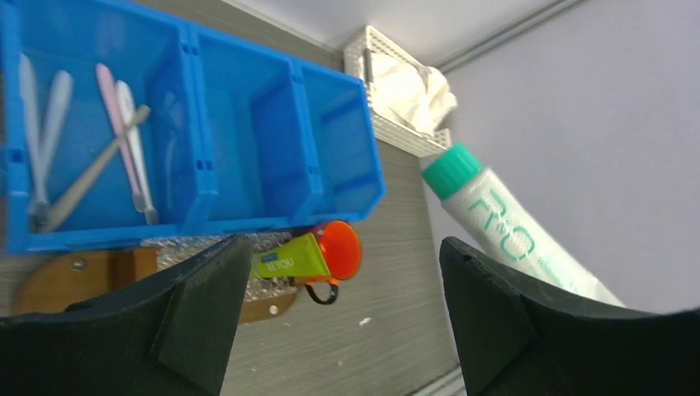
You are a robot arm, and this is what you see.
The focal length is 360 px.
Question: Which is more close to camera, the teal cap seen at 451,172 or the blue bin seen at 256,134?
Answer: teal cap

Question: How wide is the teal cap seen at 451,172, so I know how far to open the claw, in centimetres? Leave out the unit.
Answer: 1.8

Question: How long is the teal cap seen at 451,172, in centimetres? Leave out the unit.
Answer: 2.6

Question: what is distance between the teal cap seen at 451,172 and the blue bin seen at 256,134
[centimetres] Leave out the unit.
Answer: 44.2

